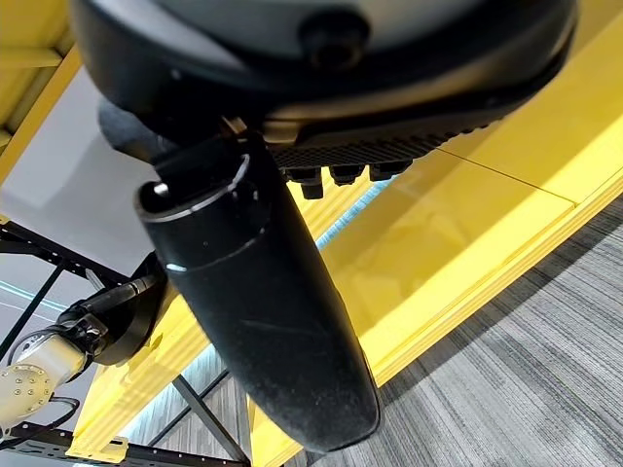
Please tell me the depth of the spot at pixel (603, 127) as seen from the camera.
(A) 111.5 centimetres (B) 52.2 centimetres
(B)
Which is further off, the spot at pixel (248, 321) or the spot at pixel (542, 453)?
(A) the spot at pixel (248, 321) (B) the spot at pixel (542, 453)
(B)
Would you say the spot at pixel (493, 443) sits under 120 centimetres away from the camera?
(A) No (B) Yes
(B)
